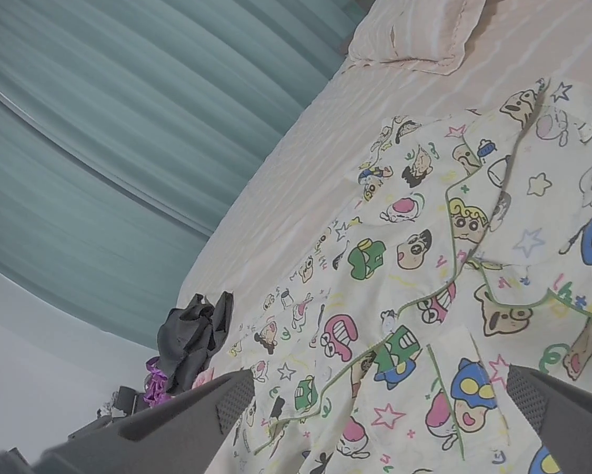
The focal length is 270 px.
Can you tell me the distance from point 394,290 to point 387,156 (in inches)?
8.32

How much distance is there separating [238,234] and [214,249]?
0.348 meters

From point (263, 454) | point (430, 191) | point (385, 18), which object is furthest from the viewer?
point (385, 18)

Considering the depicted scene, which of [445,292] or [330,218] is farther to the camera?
[330,218]

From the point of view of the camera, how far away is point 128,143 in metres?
1.538

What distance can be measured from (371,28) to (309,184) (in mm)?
539

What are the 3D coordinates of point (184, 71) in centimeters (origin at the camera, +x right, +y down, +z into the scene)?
(-65.0, -87.7, 135.9)

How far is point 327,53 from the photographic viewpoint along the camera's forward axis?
1377 mm

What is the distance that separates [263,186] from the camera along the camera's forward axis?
1.038 meters

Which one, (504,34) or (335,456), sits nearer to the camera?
(335,456)

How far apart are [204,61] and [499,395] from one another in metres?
1.723

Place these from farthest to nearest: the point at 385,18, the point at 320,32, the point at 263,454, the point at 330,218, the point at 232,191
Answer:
1. the point at 232,191
2. the point at 320,32
3. the point at 385,18
4. the point at 330,218
5. the point at 263,454

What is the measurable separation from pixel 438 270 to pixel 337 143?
45.0 centimetres

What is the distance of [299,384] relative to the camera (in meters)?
0.313

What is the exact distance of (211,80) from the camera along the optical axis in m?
1.400

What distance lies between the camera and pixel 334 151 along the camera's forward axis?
0.590m

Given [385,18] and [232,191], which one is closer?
[385,18]

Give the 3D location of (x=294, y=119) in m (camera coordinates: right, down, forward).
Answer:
(-0.031, -0.680, 1.546)

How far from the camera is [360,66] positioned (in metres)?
0.790

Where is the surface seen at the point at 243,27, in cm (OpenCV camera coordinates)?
(-34.0, -108.9, 126.3)

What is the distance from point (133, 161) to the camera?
1.602 m

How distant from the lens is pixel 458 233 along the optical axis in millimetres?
212

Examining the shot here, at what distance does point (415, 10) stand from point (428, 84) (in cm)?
17.7
